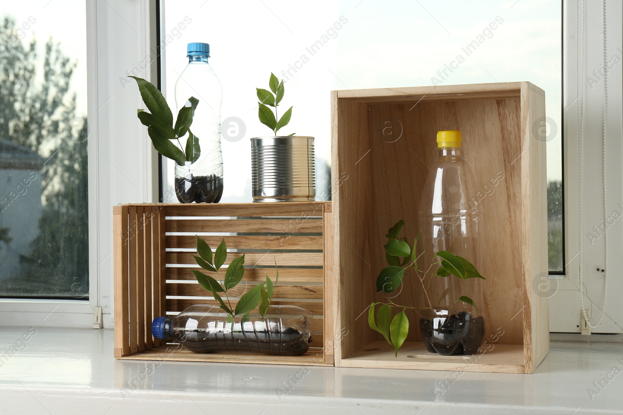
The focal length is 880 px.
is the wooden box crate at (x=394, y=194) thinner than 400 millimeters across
Yes.
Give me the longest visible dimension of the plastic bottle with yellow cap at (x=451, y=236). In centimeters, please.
28.3
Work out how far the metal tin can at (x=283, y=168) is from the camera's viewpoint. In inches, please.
44.4
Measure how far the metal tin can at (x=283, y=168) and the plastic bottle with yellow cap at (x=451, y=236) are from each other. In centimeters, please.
23.3
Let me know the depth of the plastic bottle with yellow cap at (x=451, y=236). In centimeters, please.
113.2
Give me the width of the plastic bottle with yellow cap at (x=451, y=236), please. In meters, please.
0.080
